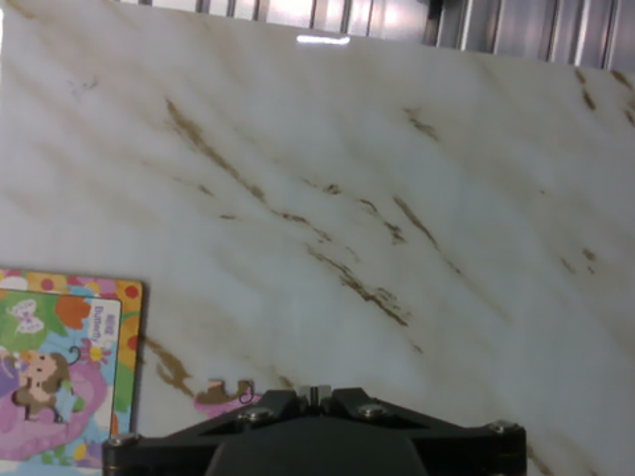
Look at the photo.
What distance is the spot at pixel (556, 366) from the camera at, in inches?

16in or so.

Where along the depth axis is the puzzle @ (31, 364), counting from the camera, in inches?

17in from the camera.

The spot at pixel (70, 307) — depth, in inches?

Looks like 16in.

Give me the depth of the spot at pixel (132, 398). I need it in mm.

Maybe 422mm.

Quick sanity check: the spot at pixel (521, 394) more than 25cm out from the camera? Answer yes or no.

yes

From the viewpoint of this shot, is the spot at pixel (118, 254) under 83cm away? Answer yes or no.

yes

